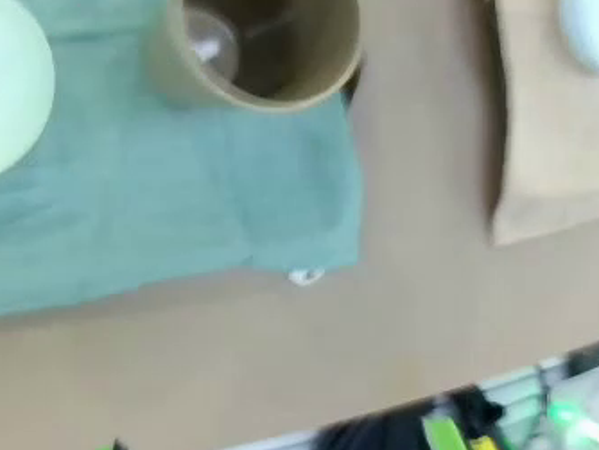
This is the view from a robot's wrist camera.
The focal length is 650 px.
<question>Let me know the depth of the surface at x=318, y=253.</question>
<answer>The surface at x=318, y=253 sits about 453 mm away.</answer>
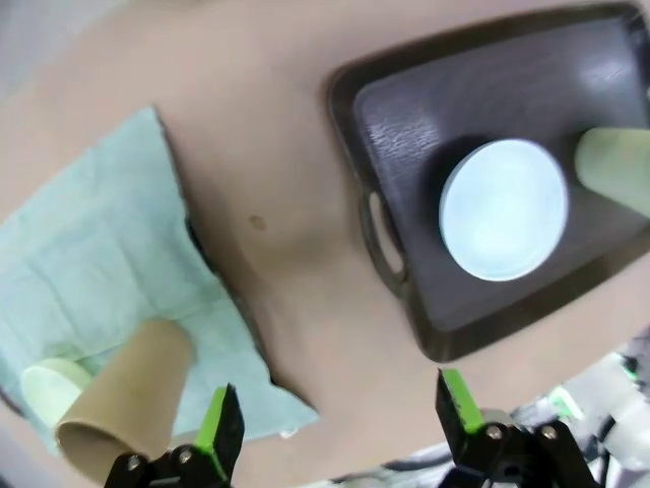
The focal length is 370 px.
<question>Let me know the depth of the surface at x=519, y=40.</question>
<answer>The surface at x=519, y=40 sits about 256 mm away.</answer>
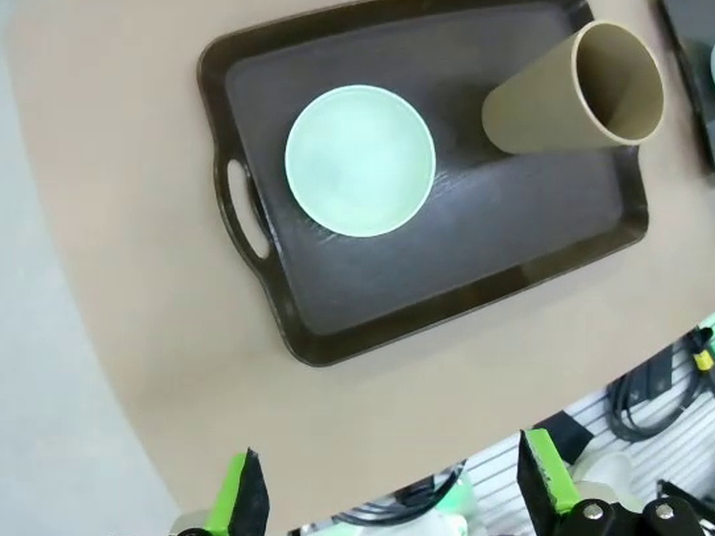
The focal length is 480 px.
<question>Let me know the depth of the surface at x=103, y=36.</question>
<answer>The surface at x=103, y=36 sits about 331 mm away.</answer>
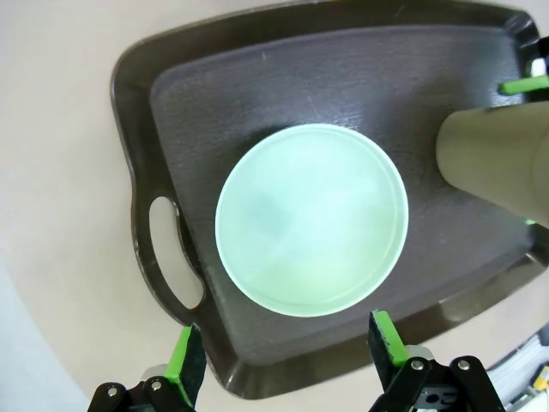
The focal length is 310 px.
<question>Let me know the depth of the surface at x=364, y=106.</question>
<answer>The surface at x=364, y=106 sits about 215 mm away.</answer>
